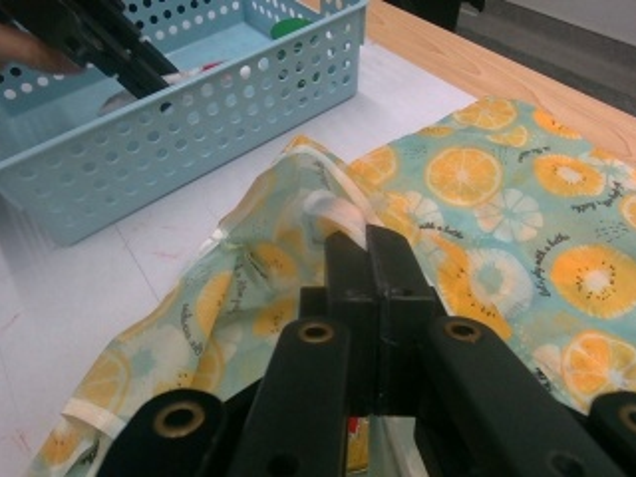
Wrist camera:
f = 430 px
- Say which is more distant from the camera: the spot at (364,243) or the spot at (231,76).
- The spot at (231,76)
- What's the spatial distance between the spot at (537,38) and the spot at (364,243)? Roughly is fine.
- 180 cm
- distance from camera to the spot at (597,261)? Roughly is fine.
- 25 cm
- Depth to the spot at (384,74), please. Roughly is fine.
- 40 cm
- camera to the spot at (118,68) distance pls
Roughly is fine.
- 29 cm
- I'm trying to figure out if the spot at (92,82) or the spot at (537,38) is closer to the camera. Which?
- The spot at (92,82)
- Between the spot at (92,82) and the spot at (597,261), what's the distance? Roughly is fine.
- 46 cm
